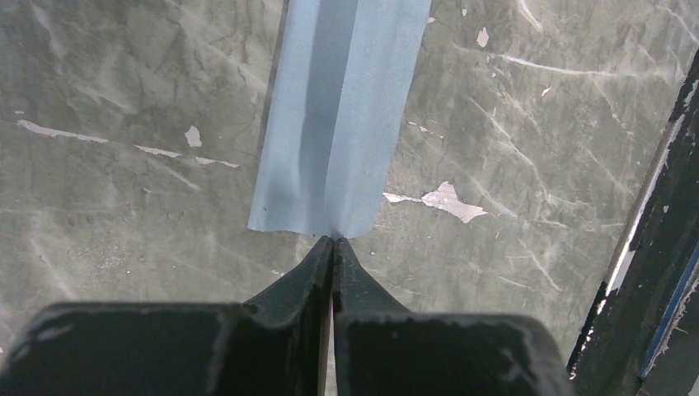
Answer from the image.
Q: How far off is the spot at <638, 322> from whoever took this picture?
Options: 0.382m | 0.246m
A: 0.246m
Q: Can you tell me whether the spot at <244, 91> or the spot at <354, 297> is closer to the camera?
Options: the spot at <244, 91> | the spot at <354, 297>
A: the spot at <354, 297>
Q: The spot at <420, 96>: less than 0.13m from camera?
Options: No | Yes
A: No
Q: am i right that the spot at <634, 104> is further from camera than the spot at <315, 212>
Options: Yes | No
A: Yes
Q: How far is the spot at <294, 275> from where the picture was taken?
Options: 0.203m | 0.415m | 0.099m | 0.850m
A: 0.099m
